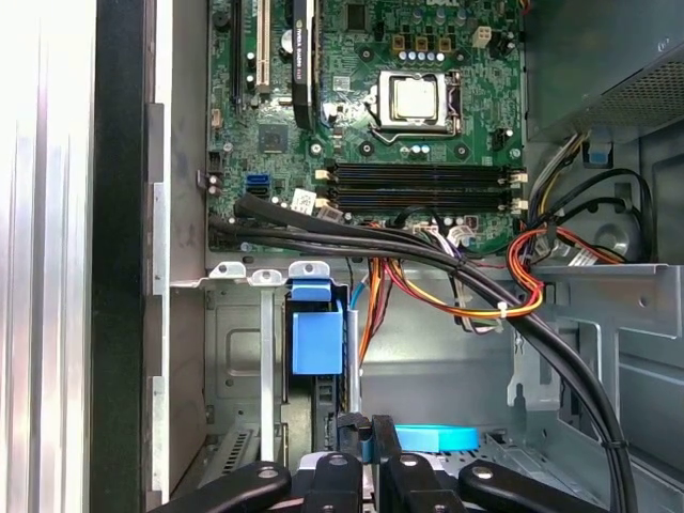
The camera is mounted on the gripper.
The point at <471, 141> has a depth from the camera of 33.2 centimetres.
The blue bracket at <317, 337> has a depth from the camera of 17.8 centimetres.
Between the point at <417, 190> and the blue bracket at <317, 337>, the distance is 17.8 centimetres.
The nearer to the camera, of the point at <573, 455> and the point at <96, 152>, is the point at <96, 152>.
